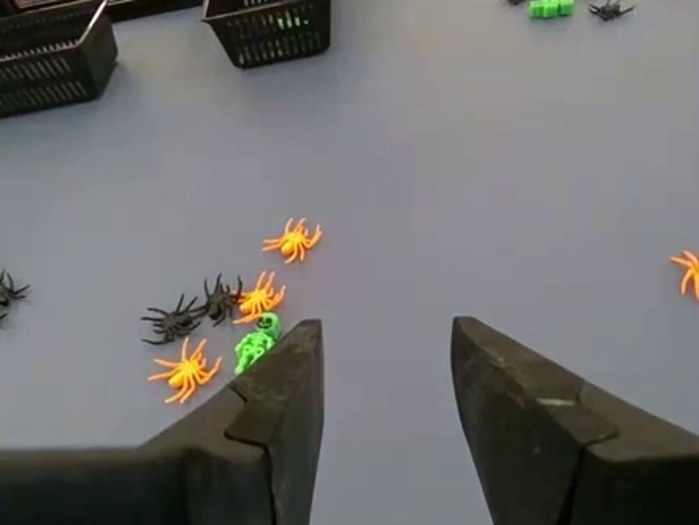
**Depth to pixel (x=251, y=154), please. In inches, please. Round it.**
14 inches.

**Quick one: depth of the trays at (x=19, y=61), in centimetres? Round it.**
42 centimetres.

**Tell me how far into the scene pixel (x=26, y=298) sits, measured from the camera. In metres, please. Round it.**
0.30 metres.

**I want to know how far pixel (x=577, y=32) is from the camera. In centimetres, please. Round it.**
42 centimetres.

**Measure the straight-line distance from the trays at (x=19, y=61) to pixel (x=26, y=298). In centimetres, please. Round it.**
24 centimetres.

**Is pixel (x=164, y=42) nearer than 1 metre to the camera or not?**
Yes.

